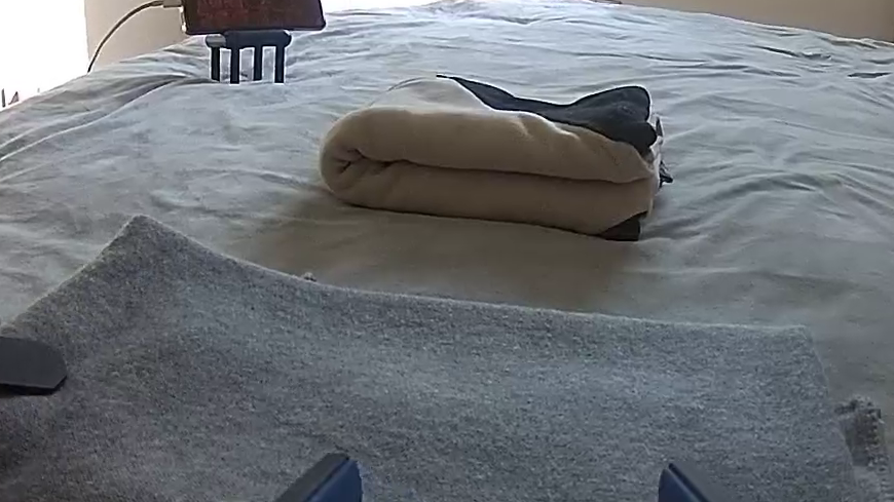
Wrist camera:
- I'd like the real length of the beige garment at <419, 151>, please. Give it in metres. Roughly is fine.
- 0.18 metres
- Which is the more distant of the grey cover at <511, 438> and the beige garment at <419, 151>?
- The beige garment
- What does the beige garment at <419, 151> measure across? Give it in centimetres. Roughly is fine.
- 6 centimetres
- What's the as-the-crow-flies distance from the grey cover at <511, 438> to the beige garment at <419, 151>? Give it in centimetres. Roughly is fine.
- 23 centimetres
